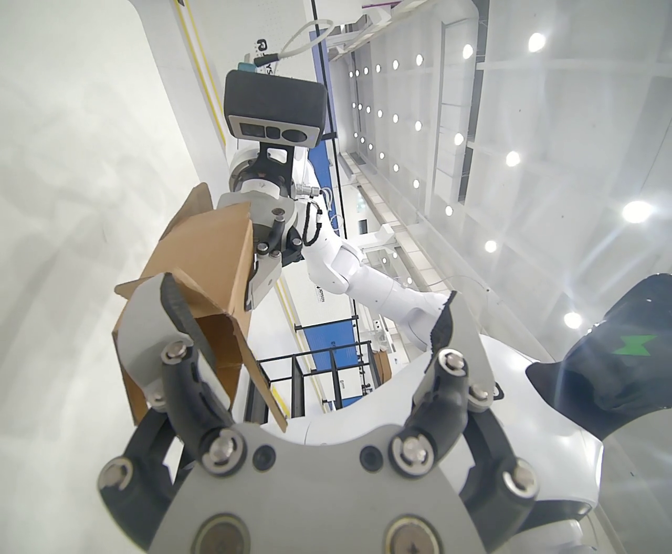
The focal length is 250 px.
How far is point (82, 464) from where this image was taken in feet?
0.70

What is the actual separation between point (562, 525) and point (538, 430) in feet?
0.40

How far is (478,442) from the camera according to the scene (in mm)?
71

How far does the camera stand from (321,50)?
228.0 cm

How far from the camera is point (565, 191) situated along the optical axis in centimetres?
297.4

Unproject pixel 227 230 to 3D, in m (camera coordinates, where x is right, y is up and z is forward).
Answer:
(-0.067, 0.037, 0.179)

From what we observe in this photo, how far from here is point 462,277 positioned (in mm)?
4995

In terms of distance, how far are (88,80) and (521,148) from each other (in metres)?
4.64

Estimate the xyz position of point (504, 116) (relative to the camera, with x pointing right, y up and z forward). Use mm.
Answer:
(2648, 2385, 3431)

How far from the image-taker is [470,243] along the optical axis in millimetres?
4783

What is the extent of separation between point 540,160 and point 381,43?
4678 millimetres

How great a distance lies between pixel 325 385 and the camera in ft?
14.19

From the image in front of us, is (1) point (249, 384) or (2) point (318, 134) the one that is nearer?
(2) point (318, 134)

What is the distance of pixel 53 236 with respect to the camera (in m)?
0.23

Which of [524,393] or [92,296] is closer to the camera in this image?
[92,296]

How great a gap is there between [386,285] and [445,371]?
54.3 cm

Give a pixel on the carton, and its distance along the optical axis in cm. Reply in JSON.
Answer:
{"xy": [205, 251], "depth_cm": 16.8}

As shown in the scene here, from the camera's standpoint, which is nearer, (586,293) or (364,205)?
(586,293)
